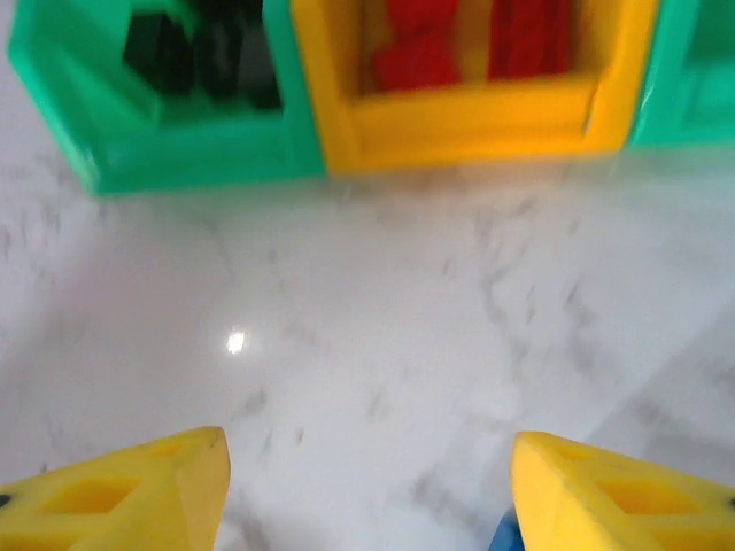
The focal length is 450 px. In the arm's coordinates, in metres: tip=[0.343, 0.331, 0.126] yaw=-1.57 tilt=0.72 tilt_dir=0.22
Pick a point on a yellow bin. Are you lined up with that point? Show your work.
Yellow bin: pixel (580, 111)
Spot straight below the gripper: (420, 428)
Gap right in the image: about 0.069 m
Gap up in the image: about 0.117 m
Image right, in the arm's axes = (cos(yaw), sin(yaw)) = (cos(-1.57), sin(-1.57)) = (0.001, -1.000)
Image up, in the arm's axes = (-sin(yaw), cos(yaw)) = (1.000, 0.001)
Move = gap right * image right + gap up * image up = 0.069 * (0.001, -1.000) + 0.117 * (1.000, 0.001) = (0.117, -0.069) m
New position = tip + move = (0.343, 0.331) + (0.117, -0.069) = (0.460, 0.262) m
Length of the move = sqrt(0.117^2 + (-0.069)^2) = 0.136 m
Lined up (within 0.02 m)? 0.136 >= 0.02, so no
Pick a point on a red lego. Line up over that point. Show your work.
Red lego: pixel (530, 29)
Spot straight below the gripper: (420, 428)
Gap right in the image: about 0.057 m
Gap up in the image: about 0.170 m
Image right, in the arm's axes = (cos(yaw), sin(yaw)) = (cos(-1.57), sin(-1.57)) = (0.001, -1.000)
Image up, in the arm's axes = (-sin(yaw), cos(yaw)) = (1.000, 0.001)
Move = gap right * image right + gap up * image up = 0.057 * (0.001, -1.000) + 0.170 * (1.000, 0.001) = (0.170, -0.057) m
New position = tip + move = (0.343, 0.331) + (0.170, -0.057) = (0.513, 0.274) m
Length of the move = sqrt(0.170^2 + (-0.057)^2) = 0.179 m
Lined up before the move (within 0.02 m)? 0.179 >= 0.02, so no
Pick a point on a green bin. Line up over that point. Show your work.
Green bin: pixel (129, 138)
Spot straight below the gripper: (420, 428)
Gap right in the image: about -0.120 m
Gap up in the image: about 0.124 m
Image right, in the arm's axes = (cos(yaw), sin(yaw)) = (cos(-1.57), sin(-1.57)) = (0.001, -1.000)
Image up, in the arm's axes = (-sin(yaw), cos(yaw)) = (1.000, 0.001)
Move = gap right * image right + gap up * image up = -0.120 * (0.001, -1.000) + 0.124 * (1.000, 0.001) = (0.124, 0.120) m
New position = tip + move = (0.343, 0.331) + (0.124, 0.120) = (0.467, 0.451) m
Length of the move = sqrt(0.124^2 + 0.120^2) = 0.173 m
Lined up before the move (within 0.02 m)? 0.173 >= 0.02, so no
